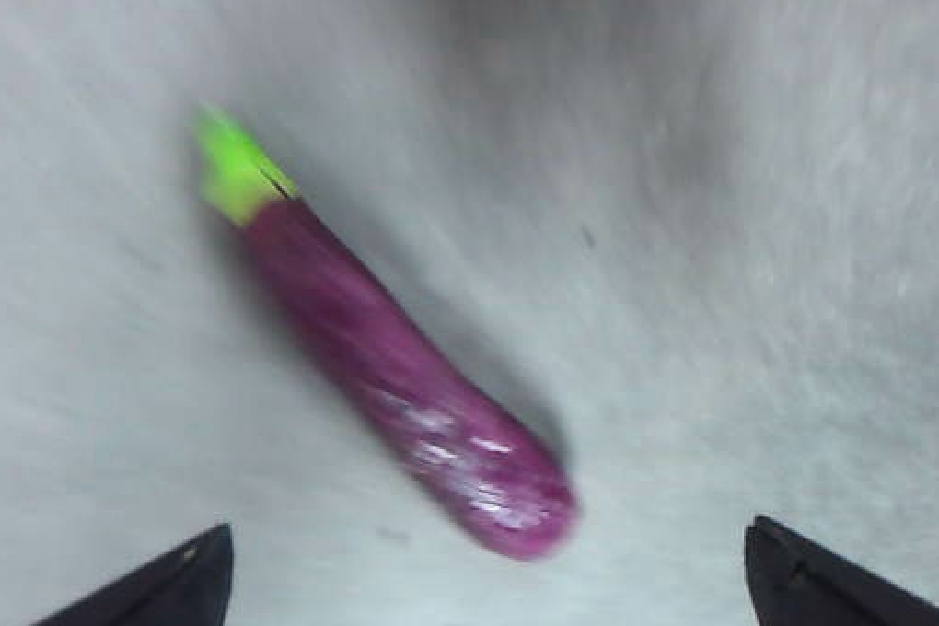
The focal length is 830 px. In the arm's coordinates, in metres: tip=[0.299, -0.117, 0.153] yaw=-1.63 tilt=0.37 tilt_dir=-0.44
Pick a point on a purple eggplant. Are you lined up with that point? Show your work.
Purple eggplant: pixel (481, 461)
Spot straight below the gripper: (437, 465)
Offset right in the picture ≈ 0.013 m
Offset up in the picture ≈ 0.002 m
Picture right, in the arm's axes = (cos(yaw), sin(yaw)) = (cos(-1.63), sin(-1.63)) = (-0.059, -0.998)
Picture up, in the arm's axes = (-sin(yaw), cos(yaw)) = (0.998, -0.059)
Move = offset right × picture right + offset up × picture up = 0.013 × (-0.059, -0.998) + 0.002 × (0.998, -0.059) = (0.001, -0.013) m
Goal = tip + move = (0.299, -0.117) + (0.001, -0.013) = (0.300, -0.130) m
Length of the move = √(0.001² + (-0.013)²) = 0.013 m
Lined up (within 0.02 m)? 0.013 < 0.02, so yes
